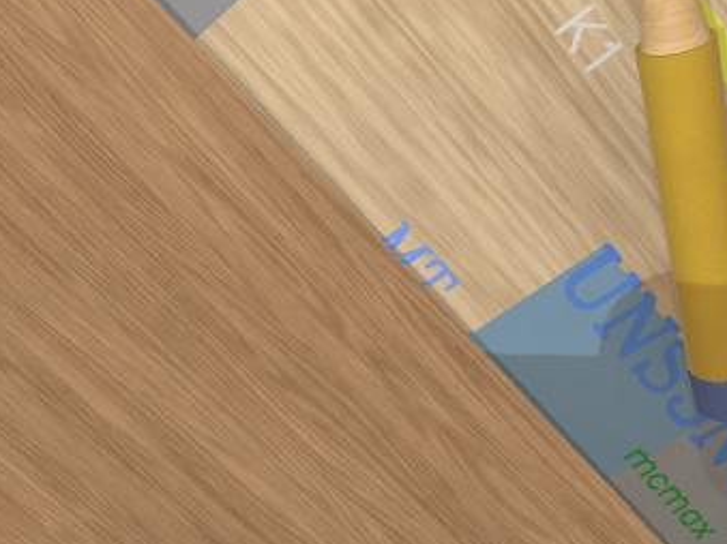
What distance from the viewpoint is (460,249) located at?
0.22 meters

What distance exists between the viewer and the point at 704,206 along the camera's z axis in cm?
19.6

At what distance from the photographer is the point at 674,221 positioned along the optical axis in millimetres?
201

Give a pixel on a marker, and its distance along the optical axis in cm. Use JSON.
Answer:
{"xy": [695, 172], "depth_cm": 19.3}

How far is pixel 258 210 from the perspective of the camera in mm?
983

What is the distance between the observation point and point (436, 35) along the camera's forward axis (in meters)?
0.20

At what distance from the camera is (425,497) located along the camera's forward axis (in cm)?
112.6

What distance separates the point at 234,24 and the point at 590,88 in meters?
0.06

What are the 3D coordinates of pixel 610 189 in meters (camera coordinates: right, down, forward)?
(0.046, -0.015, 0.210)

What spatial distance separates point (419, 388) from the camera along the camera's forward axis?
1063mm

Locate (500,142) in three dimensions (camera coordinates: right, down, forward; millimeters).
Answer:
(25, -24, 207)

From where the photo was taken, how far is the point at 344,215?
981 millimetres
